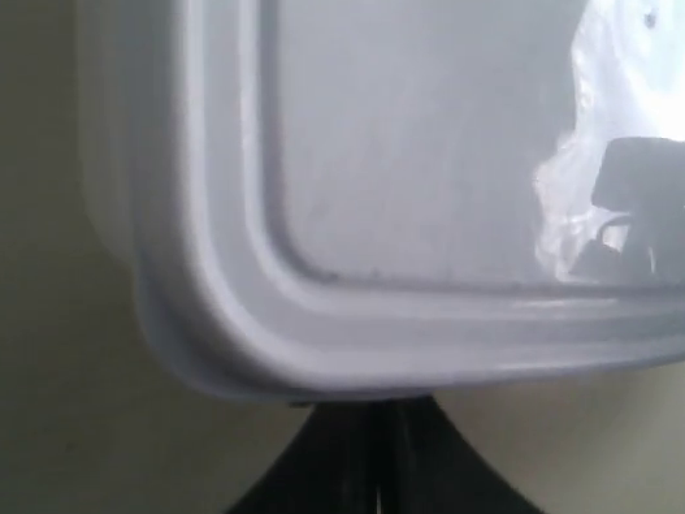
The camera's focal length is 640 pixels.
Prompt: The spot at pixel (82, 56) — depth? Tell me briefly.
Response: I'd estimate 121 millimeters.

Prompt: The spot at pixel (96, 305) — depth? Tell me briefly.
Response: I'd estimate 129 millimeters.

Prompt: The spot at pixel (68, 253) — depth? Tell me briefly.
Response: I'd estimate 124 millimeters.

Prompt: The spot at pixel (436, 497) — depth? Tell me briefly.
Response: I'd estimate 73 millimeters.

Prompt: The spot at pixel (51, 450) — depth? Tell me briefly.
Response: I'd estimate 128 millimeters.

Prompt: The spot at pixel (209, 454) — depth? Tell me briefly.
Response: I'd estimate 147 millimeters.

